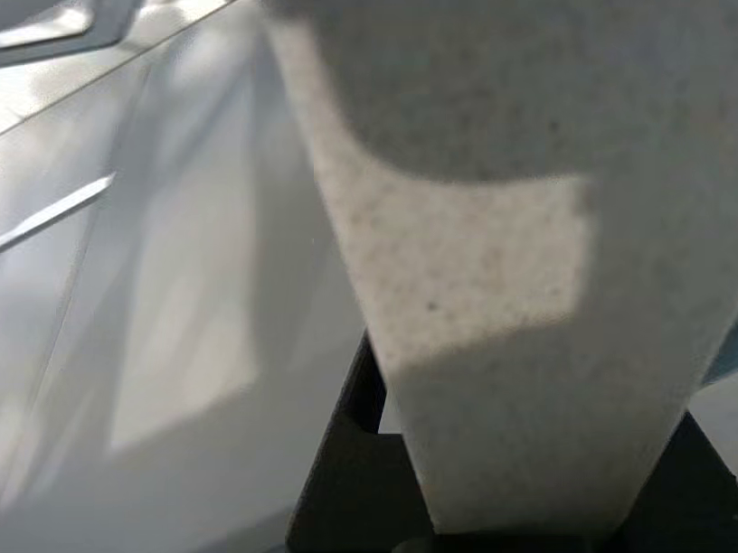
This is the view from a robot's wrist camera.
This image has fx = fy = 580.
> Would you say the point at (88, 119) or the point at (218, 506) is farther from the camera?
point at (88, 119)
> How far apart, point to point, are the point at (88, 119) and the point at (164, 96) (millimeters)?
121
> What's the camera-distance offset of the point at (108, 37) beyond the point at (164, 96) (millimeters)?
96
> I want to know how far the point at (42, 397) is from the camera. Answer in millimeters.
331
